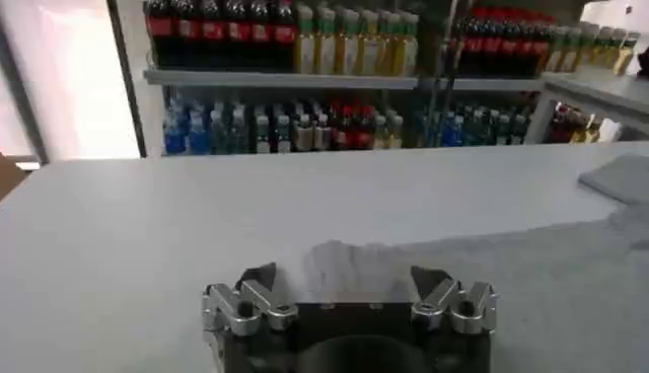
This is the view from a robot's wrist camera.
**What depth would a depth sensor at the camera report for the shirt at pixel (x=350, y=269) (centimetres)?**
23.5

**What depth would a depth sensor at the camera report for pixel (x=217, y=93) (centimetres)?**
120.5

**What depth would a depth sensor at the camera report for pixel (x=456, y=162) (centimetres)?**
40.9

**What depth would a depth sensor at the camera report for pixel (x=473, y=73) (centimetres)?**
124.6

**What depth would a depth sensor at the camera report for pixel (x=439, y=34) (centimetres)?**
107.7

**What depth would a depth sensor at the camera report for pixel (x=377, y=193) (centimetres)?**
33.1

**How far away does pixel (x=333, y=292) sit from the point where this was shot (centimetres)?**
21.5

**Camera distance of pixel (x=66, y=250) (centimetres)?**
23.1

